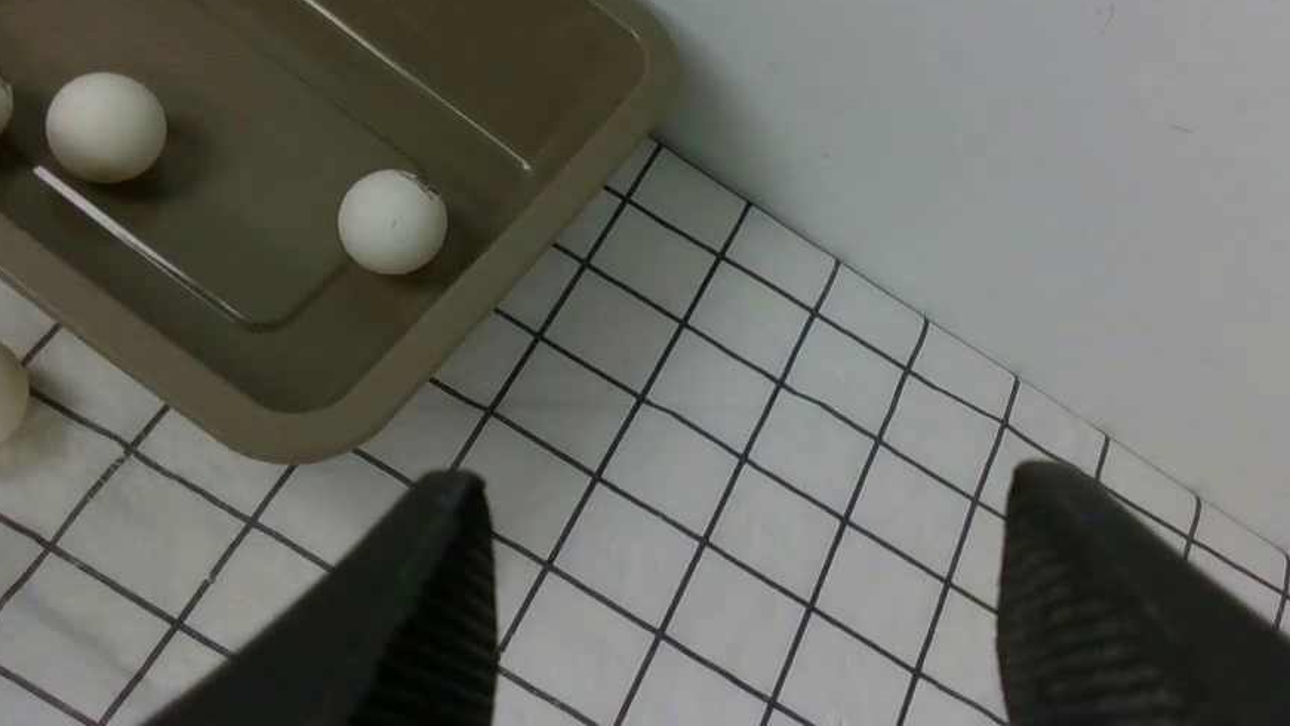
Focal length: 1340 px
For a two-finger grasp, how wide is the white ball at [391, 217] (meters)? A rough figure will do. Best guess: 0.04 m.
